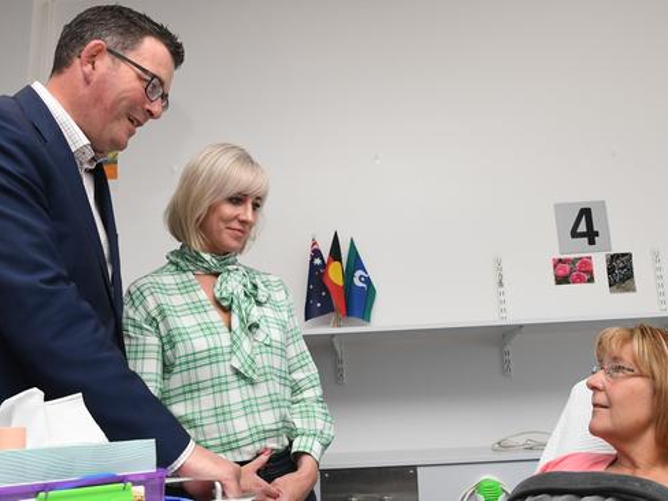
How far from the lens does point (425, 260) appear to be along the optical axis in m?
2.94

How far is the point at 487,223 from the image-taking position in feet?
9.69

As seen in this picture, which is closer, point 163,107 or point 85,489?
point 85,489

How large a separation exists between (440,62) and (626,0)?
88 centimetres

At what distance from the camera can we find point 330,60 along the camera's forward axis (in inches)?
124

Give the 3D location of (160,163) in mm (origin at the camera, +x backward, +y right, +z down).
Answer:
(-3122, -751, -377)

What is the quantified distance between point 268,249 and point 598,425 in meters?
1.78

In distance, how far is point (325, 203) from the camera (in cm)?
301

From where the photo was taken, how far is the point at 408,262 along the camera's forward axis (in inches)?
116

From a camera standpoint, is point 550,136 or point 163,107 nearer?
point 163,107

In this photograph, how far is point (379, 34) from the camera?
124 inches

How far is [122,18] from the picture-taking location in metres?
1.29

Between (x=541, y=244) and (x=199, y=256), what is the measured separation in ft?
5.64

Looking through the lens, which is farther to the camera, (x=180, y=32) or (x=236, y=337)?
(x=180, y=32)

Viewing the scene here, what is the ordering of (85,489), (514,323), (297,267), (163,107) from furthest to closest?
(297,267) > (514,323) > (163,107) > (85,489)

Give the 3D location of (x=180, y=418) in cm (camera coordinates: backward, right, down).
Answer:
(-149, -32, 35)

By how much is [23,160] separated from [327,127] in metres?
2.13

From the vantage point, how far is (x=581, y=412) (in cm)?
171

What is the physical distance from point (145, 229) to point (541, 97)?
1791mm

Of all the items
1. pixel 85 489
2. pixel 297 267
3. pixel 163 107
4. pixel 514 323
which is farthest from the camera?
pixel 297 267

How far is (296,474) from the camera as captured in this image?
4.86 feet

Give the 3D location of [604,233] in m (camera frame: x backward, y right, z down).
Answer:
(-2.91, 1.11, -0.07)

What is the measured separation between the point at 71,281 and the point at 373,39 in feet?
7.85
